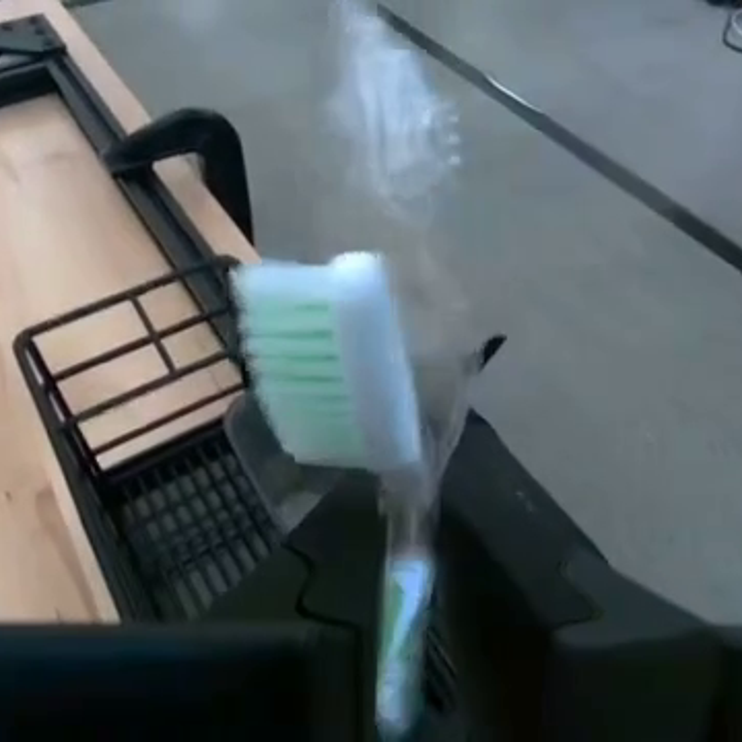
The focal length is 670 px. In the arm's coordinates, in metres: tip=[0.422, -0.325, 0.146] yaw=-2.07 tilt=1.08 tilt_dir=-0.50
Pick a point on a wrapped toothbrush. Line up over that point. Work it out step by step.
Wrapped toothbrush: pixel (339, 367)
Spot straight below the gripper: (376, 729)
Error right in the image ≈ -0.011 m
Error up in the image ≈ -0.001 m
Image right, in the arm's axes = (cos(yaw), sin(yaw)) = (cos(-2.07), sin(-2.07)) = (-0.479, -0.878)
Image up, in the arm's axes = (-sin(yaw), cos(yaw)) = (0.878, -0.479)
Move = error right · image right + error up · image up = -0.011 · (-0.479, -0.878) + (-0.001) · (0.878, -0.479) = (0.004, 0.010) m
New position = tip + move = (0.422, -0.325) + (0.004, 0.010) = (0.426, -0.315) m
Distance to move = √(0.004² + 0.010²) = 0.011 m
Lined up to begin with (within 0.02 m)? 0.011 < 0.02, so yes
